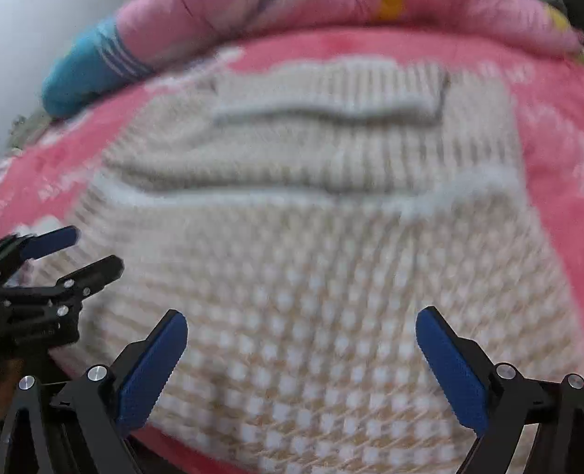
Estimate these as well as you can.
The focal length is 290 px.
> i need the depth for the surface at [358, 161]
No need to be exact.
190mm
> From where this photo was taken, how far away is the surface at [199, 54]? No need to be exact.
630mm
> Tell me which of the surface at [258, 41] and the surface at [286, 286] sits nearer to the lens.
the surface at [286, 286]
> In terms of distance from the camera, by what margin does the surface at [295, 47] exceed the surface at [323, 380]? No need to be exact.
352mm
